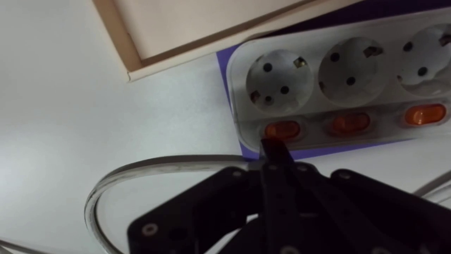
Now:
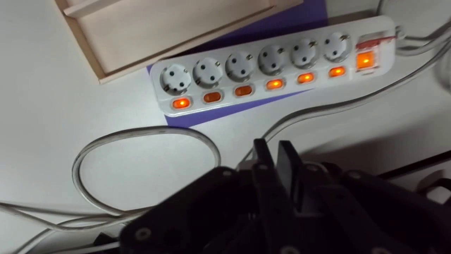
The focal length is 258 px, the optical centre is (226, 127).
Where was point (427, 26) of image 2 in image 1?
out of view
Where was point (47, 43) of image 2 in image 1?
[46, 1]
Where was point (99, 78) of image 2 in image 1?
[129, 69]
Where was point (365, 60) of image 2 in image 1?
out of view
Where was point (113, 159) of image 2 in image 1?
[148, 202]
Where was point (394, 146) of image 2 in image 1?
out of view
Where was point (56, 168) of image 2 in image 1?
[63, 206]
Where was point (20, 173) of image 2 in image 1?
[13, 207]
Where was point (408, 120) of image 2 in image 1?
out of view
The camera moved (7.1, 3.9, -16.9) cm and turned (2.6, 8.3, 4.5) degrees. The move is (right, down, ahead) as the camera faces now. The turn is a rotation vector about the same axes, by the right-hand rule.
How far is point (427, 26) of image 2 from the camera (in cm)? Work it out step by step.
Same point in image 1: out of view, so can't triangulate
Depth ≈ 37.0 cm
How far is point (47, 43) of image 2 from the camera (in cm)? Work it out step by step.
Same point in image 1: (46, 1)
Lens distortion: small
With the camera's turn undone = (46, 1) rotated by (-2.6, -8.3, -4.5) degrees = (-22, 18)
Disparity in x = -22 − 47 = -69 px
Pixels from centre = -22 − 226 = -248 px
Depth = (focal length × move right − pixels from centre × move ahead) ÷ disparity = (258 × 7.1 − (-248) × (-16.9)) ÷ (-69) = (1831.8 − 4191.2) ÷ (-69) = -2359.4 ÷ (-69) = 34.2 cm
